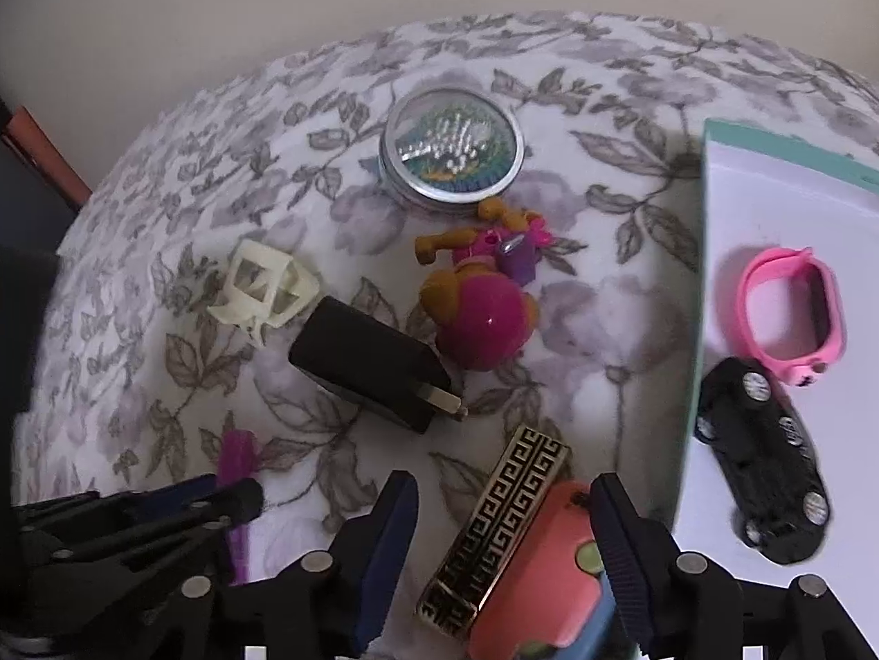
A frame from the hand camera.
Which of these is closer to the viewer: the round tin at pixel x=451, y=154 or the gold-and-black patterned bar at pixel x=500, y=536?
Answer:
The gold-and-black patterned bar.
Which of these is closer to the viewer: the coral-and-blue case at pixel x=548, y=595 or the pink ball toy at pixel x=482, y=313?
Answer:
The coral-and-blue case.
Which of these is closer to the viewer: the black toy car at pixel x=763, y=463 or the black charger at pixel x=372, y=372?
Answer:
The black toy car.
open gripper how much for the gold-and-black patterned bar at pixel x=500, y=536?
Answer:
About 1.9 centimetres.
